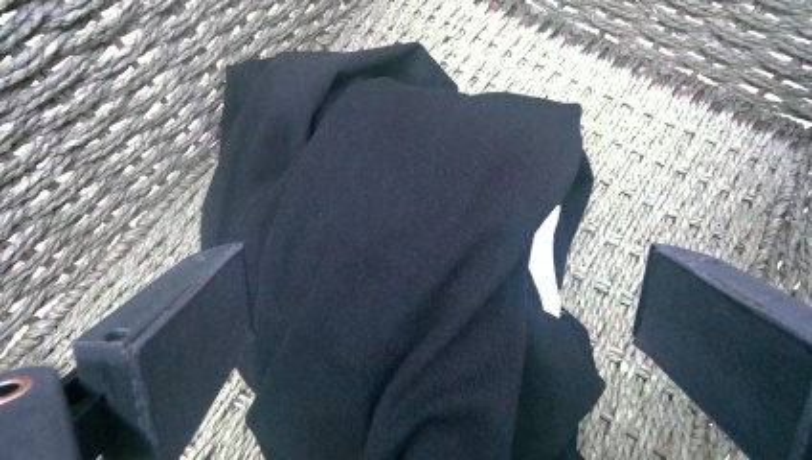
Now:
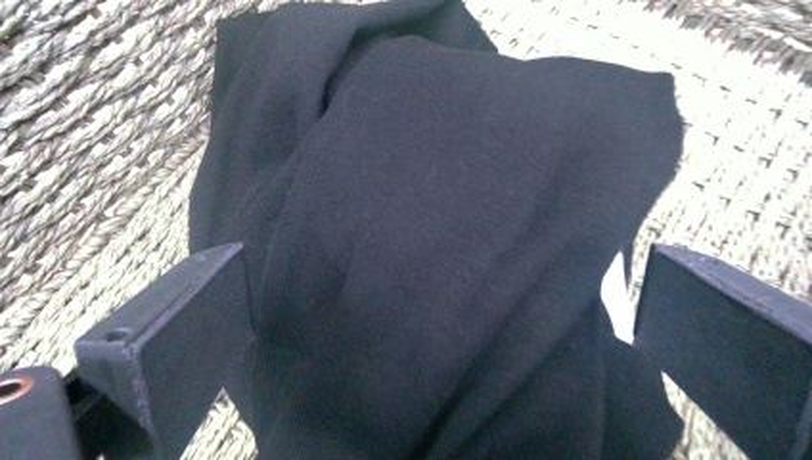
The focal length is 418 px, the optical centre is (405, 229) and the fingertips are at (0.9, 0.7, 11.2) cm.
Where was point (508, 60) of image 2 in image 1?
[456, 95]
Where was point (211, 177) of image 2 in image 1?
[220, 191]
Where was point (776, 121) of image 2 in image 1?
[690, 142]
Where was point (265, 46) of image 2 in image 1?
[265, 87]
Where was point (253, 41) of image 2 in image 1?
[256, 82]
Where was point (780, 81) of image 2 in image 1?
[693, 109]
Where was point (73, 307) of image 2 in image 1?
[101, 302]
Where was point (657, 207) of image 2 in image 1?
[592, 213]
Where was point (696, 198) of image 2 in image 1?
[624, 205]
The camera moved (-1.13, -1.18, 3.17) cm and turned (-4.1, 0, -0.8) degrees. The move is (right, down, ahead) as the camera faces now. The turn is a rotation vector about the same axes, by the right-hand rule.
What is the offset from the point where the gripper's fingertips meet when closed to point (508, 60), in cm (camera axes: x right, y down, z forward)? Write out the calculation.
Same point in image 1: (456, 95)
Lens distortion: small
Corrected for the turn = (456, 95) rotated by (4.1, 0, 0.8) degrees = (459, 62)
Disparity in x = 459 - 508 = -49 px
Pixels from centre = 459 - 405 = 54 px
Depth = (focal length * move right - pixels from centre * move ahead) / disparity = (418 * (-1.13) - 54 * 3.17) / (-49) = (-472.34 - 171.18) / (-49) = -643.52 / (-49) = 13.1 cm
Right of the camera = (x - centre x) * depth / focal length = (508 - 405) * 13.1 / 418 = 3.2 cm
Down from the camera = (y - centre y) * depth / focal length = (60 - 229) * 13.1 / 418 = -5.3 cm
Offset = (right, down, depth) - fingertips = (3.2, -5.3, 13.1) - (0.9, 0.7, 11.2) = (2.3, -6.0, 1.9) cm
Between the fingers? no
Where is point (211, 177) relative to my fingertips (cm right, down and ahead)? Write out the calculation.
Same point in image 1: (220, 191)
Lens distortion: small
Corrected for the turn = (220, 191) rotated by (4.1, 0, 0.8) degrees = (219, 158)
Disparity in y = 158 - 177 = -19 px
Pixels from centre = 158 - 229 = -71 px
Depth = (focal length * move down - pixels from centre * move ahead) / disparity = (418 * (-1.18) - (-71) * 3.17) / (-19) = (-493.24 - (-225.07)) / (-19) = -268.17 / (-19) = 14.1 cm
Right of the camera = (x - centre x) * depth / focal length = (211 - 405) * 14.1 / 418 = -6.5 cm
Down from the camera = (y - centre y) * depth / focal length = (177 - 229) * 14.1 / 418 = -1.8 cm
Offset = (right, down, depth) - fingertips = (-6.5, -1.8, 14.1) - (0.9, 0.7, 11.2) = (-7.4, -2.5, 2.9) cm
Between the fingers? no
